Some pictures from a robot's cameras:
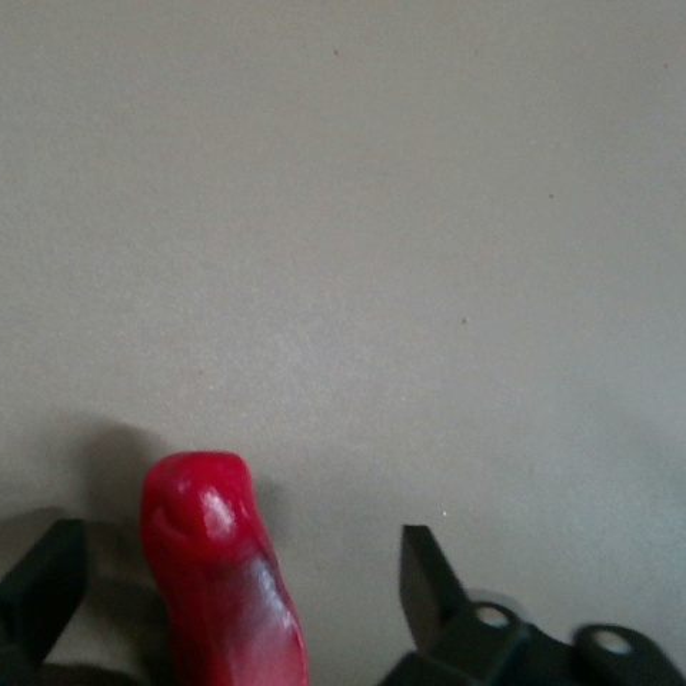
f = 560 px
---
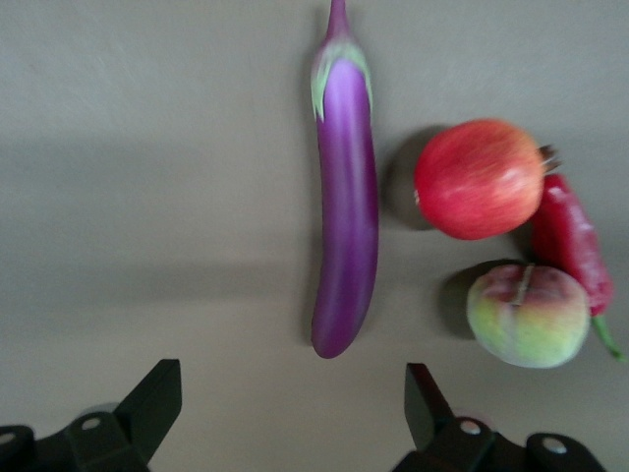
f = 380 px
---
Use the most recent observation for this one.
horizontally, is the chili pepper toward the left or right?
Right.
